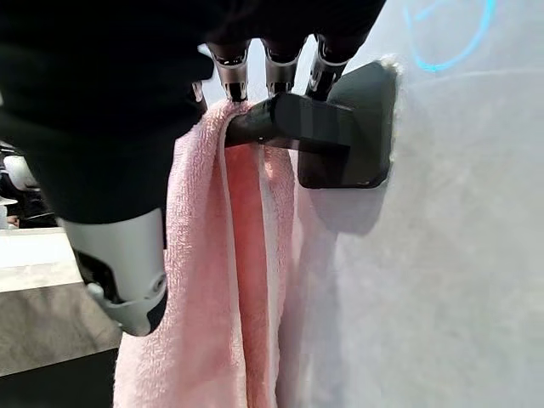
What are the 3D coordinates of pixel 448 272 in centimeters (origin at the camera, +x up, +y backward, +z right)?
(-2.9, -14.2, 10.1)

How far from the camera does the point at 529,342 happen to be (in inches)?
4.58

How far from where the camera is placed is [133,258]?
0.07 meters

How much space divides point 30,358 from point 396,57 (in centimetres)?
61.9

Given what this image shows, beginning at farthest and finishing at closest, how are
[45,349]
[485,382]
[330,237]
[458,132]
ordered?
1. [45,349]
2. [330,237]
3. [458,132]
4. [485,382]

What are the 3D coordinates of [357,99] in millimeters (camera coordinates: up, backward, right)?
(85, -193, 72)

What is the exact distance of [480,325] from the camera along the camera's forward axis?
129 mm

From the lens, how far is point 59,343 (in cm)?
45.3

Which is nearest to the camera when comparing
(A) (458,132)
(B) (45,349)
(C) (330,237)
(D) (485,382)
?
(D) (485,382)

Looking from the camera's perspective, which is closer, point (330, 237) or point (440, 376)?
point (440, 376)

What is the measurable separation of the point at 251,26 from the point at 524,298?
0.16 m

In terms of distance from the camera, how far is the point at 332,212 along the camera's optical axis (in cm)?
20.7

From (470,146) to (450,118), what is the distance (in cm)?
2.2

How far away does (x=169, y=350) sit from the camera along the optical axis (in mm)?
152

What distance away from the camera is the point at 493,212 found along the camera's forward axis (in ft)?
0.44

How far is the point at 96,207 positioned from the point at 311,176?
0.580 ft

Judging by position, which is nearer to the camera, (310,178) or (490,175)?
(490,175)

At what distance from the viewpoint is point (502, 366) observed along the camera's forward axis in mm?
119

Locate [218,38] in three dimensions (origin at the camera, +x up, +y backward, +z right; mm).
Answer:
(46, -69, -10)

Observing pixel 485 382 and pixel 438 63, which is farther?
pixel 438 63

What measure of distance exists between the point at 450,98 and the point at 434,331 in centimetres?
13.5

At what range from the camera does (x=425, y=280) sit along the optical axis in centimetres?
15.0

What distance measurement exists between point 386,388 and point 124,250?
0.543ft
